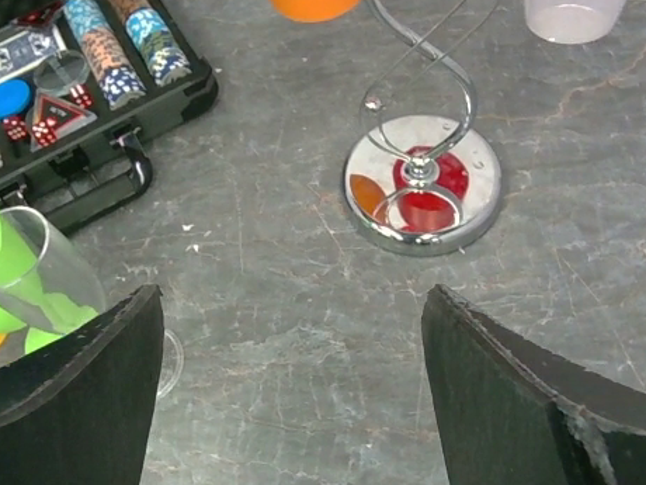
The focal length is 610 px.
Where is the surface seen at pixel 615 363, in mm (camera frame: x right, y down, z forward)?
(221, 91, 468)

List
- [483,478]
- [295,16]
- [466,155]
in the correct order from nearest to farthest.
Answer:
[483,478], [295,16], [466,155]

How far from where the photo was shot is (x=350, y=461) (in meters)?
0.456

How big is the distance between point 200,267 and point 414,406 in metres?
0.224

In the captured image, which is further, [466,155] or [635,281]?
[466,155]

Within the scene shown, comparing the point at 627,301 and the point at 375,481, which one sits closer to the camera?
the point at 375,481

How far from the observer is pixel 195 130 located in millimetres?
632

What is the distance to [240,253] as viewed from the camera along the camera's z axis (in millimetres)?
553

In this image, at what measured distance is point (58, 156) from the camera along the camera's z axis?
0.570 metres

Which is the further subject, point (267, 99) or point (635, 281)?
point (267, 99)

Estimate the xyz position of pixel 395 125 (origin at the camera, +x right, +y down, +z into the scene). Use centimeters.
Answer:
(6.8, -11.1, 57.6)

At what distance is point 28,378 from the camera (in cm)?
8.7

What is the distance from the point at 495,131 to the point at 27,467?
1.858 feet

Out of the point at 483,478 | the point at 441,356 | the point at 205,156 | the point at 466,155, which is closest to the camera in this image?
the point at 483,478

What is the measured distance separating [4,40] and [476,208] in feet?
1.774

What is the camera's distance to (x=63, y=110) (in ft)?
1.956

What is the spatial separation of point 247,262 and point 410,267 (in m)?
0.145

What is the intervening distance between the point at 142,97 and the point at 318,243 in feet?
0.754

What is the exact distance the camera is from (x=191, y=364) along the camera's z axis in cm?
50.7

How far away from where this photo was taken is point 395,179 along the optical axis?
547 millimetres

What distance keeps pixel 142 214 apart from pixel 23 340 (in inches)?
6.20

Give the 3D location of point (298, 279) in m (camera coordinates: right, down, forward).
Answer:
(-0.022, 0.032, 0.534)

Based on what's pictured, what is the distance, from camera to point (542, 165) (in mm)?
561
